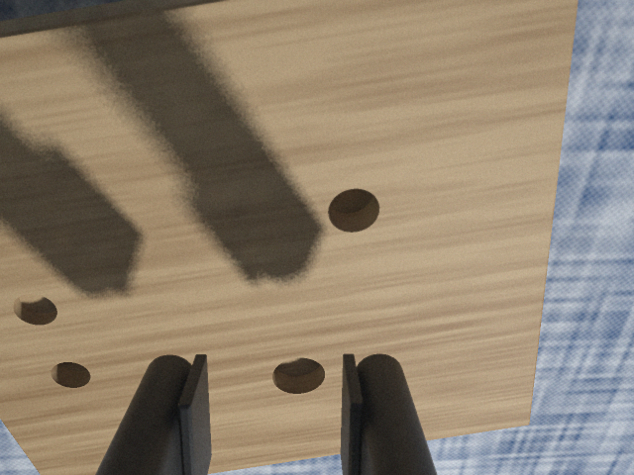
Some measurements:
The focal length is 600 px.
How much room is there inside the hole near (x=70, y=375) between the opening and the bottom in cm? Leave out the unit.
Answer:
0.5
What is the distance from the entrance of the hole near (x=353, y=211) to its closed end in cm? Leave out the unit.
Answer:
0.7
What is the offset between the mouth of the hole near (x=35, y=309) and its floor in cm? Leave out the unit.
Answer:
0.4
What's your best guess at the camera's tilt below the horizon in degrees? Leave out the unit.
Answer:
54
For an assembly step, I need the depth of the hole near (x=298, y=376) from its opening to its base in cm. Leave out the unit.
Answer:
0.6
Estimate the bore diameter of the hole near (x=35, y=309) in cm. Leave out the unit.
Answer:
0.9
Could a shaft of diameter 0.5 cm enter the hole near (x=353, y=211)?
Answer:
Yep.
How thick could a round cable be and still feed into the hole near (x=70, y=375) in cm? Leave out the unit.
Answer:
0.9
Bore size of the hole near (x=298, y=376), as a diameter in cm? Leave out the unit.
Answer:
1.3
